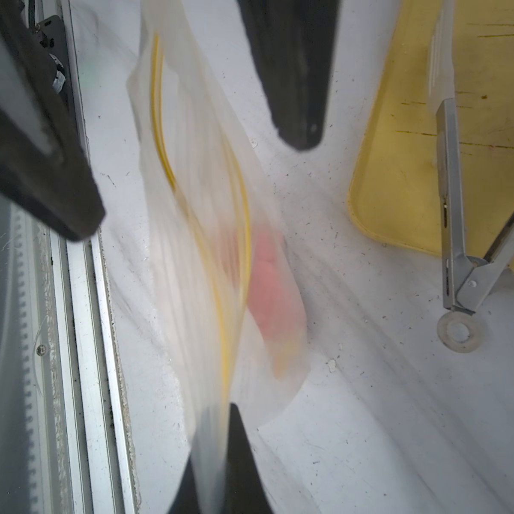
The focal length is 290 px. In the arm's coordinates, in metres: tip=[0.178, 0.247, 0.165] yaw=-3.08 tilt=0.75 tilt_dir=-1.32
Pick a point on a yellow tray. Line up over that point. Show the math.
Yellow tray: at (399, 134)
Where the gripper would land: (253, 374)
Offset right in the image ~ 0.133 m
Offset up in the image ~ 0.188 m
Image right, in the arm's axes = (cos(yaw), sin(yaw)) = (cos(-3.08), sin(-3.08)) = (-0.998, -0.062)
Image up, in the arm's axes = (-sin(yaw), cos(yaw)) = (0.062, -0.998)
Move = offset right * image right + offset up * image up = 0.133 * (-0.998, -0.062) + 0.188 * (0.062, -0.998) = (-0.121, -0.196) m
Target = tip + move = (0.178, 0.247) + (-0.121, -0.196) = (0.057, 0.051) m
Length of the move = sqrt((-0.121)**2 + (-0.196)**2) = 0.230 m
Already lined up (within 0.02 m)? 0.230 >= 0.02, so no
